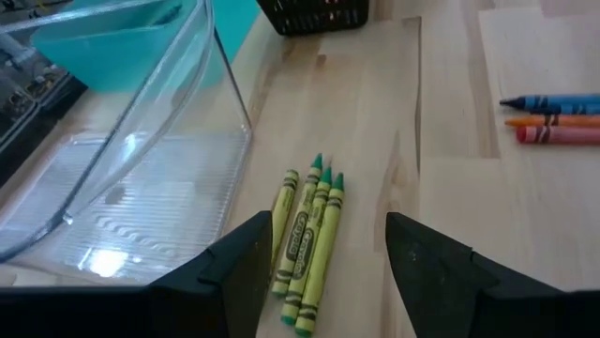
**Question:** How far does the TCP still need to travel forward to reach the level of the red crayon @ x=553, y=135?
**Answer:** 6.8 cm

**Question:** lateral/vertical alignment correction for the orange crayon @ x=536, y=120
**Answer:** Right: 12.5 cm, then up: 2.4 cm

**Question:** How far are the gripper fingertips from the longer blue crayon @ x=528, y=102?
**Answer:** 15.9 cm

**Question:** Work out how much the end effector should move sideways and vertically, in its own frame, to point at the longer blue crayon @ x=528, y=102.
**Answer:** Right: 12.7 cm, then up: 3.2 cm

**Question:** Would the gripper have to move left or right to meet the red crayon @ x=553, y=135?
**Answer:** Right

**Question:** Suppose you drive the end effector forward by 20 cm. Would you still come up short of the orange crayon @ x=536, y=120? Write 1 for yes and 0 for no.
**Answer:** 0

